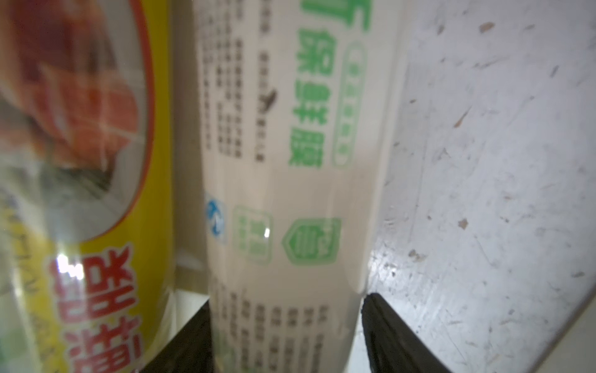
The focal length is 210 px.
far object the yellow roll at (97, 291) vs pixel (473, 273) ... Pixel (473, 273).
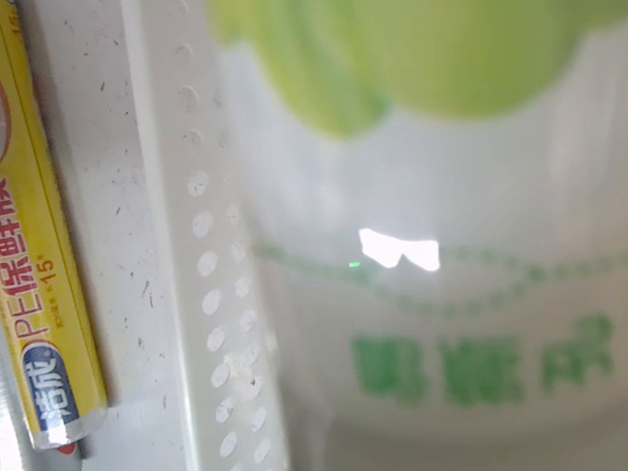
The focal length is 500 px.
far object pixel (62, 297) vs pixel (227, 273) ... Pixel (62, 297).
